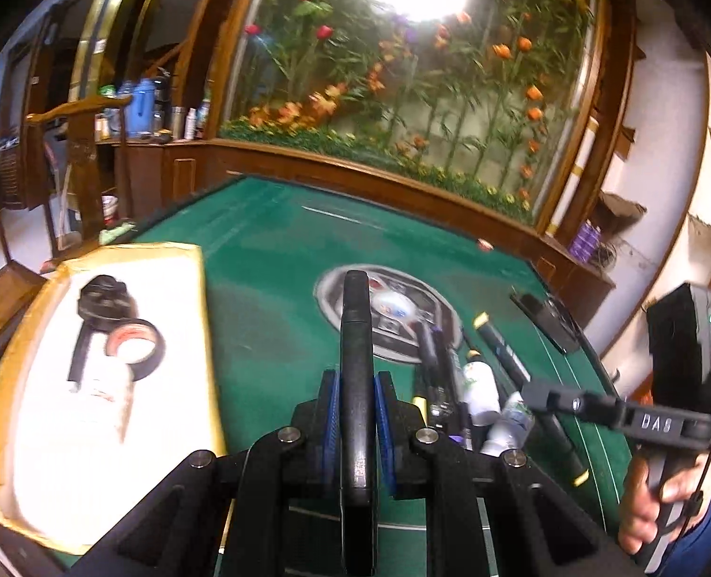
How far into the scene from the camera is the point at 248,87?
1153 mm

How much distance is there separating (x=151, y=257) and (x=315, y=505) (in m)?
0.290

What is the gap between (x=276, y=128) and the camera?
122.7cm

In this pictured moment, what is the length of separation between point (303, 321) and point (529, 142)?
1497 millimetres

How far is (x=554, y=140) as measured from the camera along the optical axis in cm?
109.9

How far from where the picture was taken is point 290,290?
0.340 m

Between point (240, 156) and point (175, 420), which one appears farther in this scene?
point (240, 156)

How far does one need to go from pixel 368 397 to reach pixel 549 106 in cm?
166.4

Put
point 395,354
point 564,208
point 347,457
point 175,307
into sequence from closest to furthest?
point 347,457, point 175,307, point 395,354, point 564,208

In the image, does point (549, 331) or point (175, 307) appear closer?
point (175, 307)

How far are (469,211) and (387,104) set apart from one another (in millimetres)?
645

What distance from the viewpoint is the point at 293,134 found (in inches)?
49.04

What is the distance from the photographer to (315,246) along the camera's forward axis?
449 mm

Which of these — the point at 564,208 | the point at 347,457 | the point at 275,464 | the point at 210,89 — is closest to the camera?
the point at 275,464

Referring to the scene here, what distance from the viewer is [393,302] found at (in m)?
0.375

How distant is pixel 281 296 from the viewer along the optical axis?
329 millimetres

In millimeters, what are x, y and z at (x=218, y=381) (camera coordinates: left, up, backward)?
(114, -76, -212)

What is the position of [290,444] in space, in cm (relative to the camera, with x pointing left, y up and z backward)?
(1.8, -4.4, -7.2)

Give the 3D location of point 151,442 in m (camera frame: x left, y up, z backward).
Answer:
(0.142, -0.105, -0.142)

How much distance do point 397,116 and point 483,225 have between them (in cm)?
66.8

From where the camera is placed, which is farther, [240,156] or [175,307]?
[240,156]

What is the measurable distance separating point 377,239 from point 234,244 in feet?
0.853

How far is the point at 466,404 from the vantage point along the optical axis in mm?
234
